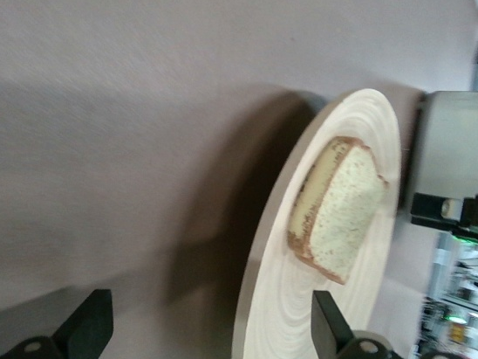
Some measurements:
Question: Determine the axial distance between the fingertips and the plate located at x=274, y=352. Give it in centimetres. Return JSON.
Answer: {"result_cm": 7.0}

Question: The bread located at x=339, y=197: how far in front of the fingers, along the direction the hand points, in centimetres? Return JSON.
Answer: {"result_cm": 7.6}

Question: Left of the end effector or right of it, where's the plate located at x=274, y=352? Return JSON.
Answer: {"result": "right"}

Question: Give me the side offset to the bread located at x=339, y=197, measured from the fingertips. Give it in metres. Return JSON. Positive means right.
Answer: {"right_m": 0.085}

